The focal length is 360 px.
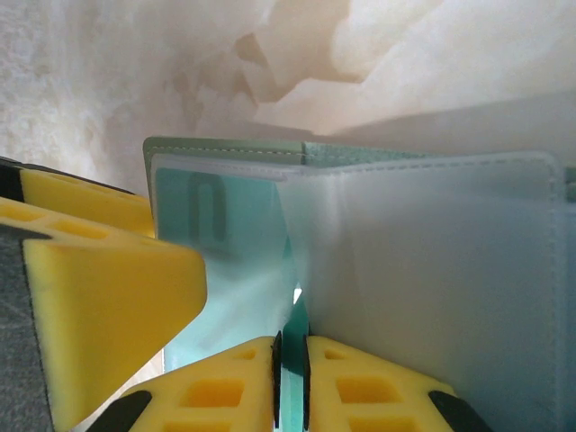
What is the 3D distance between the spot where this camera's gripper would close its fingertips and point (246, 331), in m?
0.015

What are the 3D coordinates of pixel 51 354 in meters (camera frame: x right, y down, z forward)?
(-0.040, 0.023, 0.059)

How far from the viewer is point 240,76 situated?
0.105m

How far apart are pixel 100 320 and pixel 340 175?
5.5 centimetres

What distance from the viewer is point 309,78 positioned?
0.088 m

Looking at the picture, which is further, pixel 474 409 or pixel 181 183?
pixel 181 183

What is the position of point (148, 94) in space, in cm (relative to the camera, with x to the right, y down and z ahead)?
(-5.7, -5.1, 14.4)

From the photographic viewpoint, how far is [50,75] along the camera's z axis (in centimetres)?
22.3

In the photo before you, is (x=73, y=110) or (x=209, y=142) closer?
(x=209, y=142)

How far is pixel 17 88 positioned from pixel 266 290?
0.310 meters

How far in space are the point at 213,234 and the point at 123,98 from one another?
0.097m

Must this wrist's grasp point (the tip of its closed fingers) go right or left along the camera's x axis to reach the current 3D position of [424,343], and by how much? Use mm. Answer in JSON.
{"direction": "right", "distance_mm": 26}

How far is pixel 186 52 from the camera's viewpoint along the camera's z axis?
0.121m

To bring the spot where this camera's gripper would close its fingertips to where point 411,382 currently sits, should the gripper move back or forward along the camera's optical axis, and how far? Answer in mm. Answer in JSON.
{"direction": "back", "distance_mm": 27}

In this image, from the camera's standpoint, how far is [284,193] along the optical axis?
0.284ft

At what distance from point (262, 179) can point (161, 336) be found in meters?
0.043

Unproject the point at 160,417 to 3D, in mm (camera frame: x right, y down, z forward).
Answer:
(-21, 32, 57)

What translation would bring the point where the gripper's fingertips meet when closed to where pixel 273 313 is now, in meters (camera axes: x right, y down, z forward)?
(-0.005, -0.010, 0.001)

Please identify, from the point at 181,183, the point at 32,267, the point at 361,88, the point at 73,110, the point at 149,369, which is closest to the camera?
the point at 32,267

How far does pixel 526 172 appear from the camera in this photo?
0.184ft

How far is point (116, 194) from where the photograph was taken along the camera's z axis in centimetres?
12.7

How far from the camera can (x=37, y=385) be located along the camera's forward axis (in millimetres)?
59

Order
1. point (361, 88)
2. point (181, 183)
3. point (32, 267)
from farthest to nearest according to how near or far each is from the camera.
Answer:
point (181, 183) → point (361, 88) → point (32, 267)

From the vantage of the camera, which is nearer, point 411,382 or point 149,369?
point 411,382

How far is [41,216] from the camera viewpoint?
7.3cm

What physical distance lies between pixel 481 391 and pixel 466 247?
0.026 metres

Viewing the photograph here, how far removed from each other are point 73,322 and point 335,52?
78 millimetres
